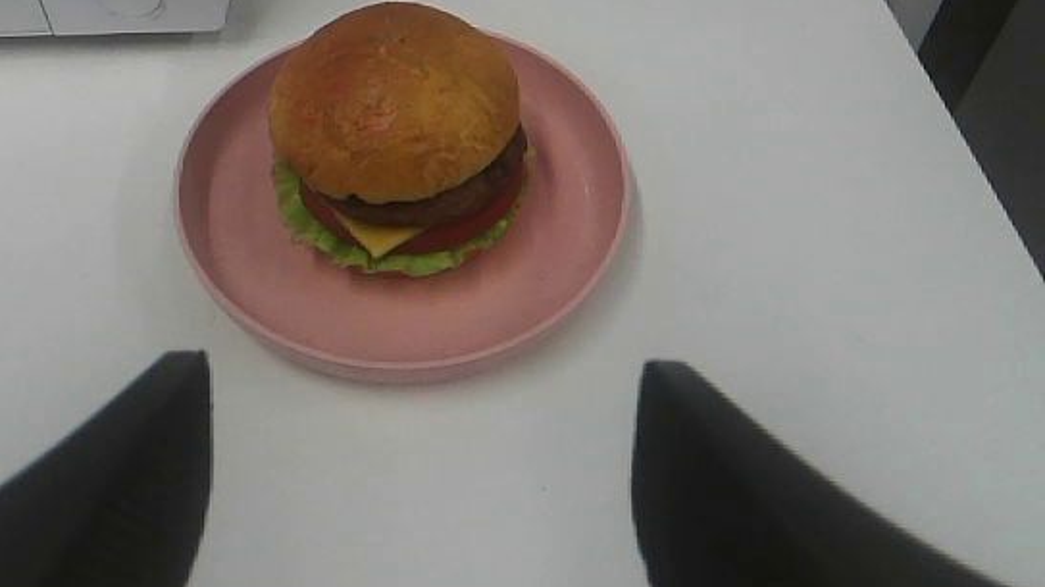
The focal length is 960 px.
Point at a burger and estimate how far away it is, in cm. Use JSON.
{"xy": [393, 110], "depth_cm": 36.7}
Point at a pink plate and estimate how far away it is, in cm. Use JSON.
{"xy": [372, 328], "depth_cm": 40.4}
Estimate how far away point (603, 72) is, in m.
0.511
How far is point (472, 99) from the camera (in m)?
0.375
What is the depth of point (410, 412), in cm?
37.9
